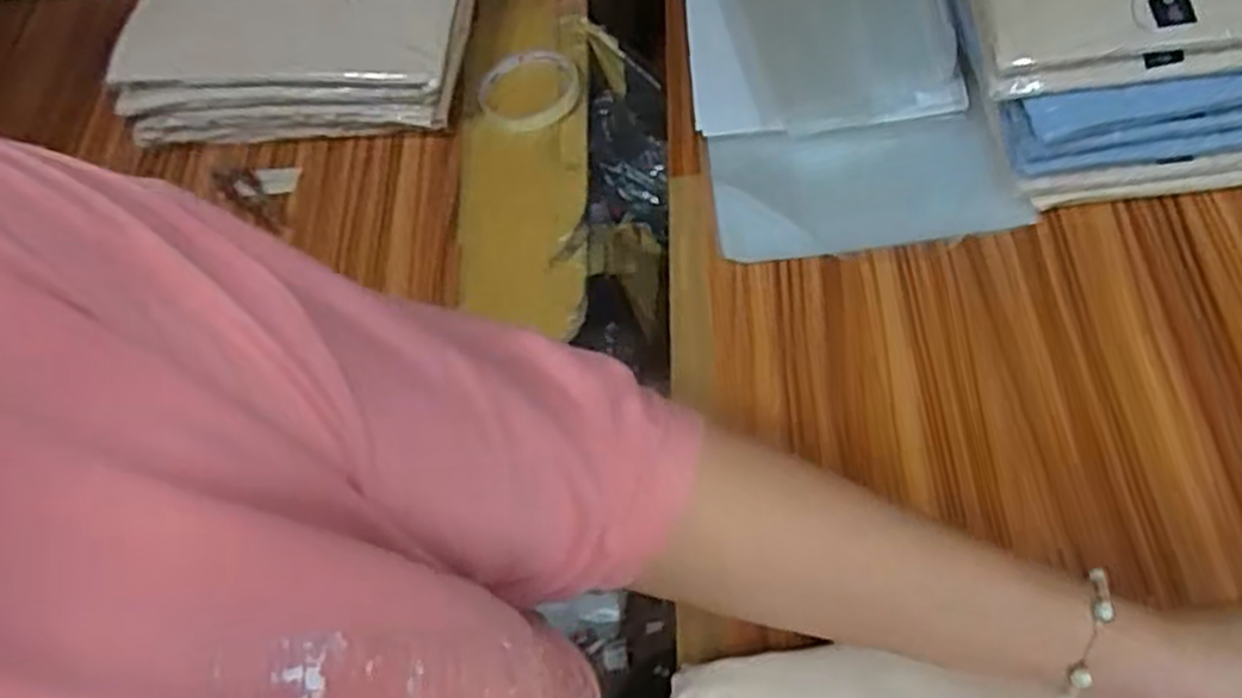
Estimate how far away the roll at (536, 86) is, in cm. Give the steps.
Edges: (477, 91), (583, 91)
Real size ≈ 8.8 cm
Apparent size = 583 - 477 = 106 px
Focal length ≈ 930 px
Distance from the camera = focal length × real size / apparent size = 930 × 8.8 / 106 = 77.2 cm
